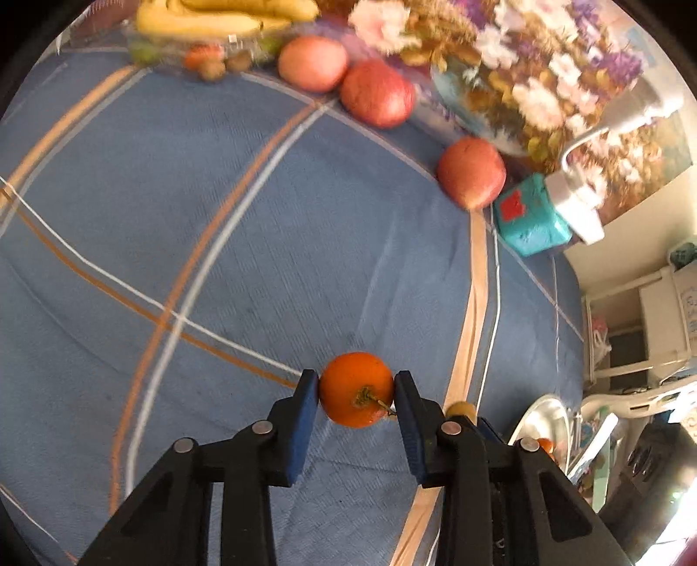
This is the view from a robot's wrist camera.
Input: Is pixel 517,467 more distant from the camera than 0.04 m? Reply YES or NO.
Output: YES
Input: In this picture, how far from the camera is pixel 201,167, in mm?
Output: Approximately 141 mm
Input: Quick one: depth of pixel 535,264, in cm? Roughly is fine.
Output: Approximately 32 cm
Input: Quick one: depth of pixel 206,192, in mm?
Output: Approximately 140 mm
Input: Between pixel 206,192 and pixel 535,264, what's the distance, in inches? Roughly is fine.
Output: Approximately 16 in
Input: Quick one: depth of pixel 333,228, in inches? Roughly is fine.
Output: Approximately 7 in
